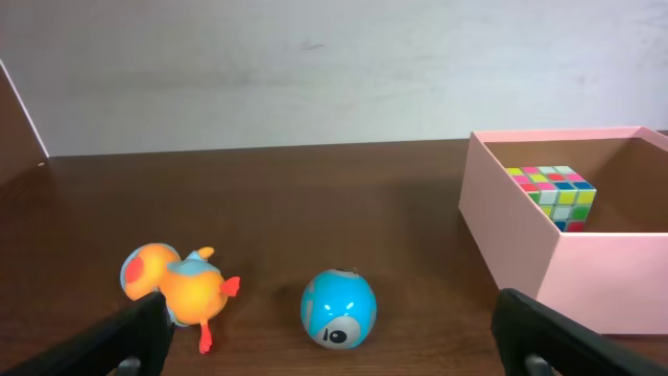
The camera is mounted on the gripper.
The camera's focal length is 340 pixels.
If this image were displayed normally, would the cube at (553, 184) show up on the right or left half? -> right
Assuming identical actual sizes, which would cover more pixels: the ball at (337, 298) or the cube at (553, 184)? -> the ball
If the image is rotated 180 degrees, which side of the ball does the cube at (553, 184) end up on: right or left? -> left
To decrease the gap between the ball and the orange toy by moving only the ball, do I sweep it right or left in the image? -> left
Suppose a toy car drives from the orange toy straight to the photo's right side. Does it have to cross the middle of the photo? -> yes
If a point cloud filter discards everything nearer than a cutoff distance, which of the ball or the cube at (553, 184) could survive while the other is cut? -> the cube
